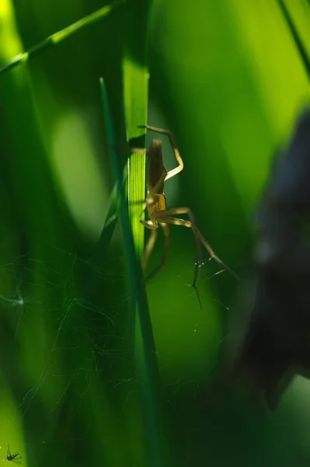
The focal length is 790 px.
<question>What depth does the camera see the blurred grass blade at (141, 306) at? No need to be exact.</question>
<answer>Roughly 9 cm</answer>
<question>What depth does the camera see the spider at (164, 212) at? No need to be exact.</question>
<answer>Roughly 9 cm</answer>
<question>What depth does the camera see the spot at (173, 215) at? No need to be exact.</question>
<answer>Roughly 9 cm</answer>
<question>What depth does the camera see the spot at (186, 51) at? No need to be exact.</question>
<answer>Roughly 9 cm</answer>
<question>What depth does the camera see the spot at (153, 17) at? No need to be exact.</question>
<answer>Roughly 9 cm</answer>
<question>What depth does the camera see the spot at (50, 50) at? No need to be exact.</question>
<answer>Roughly 9 cm</answer>
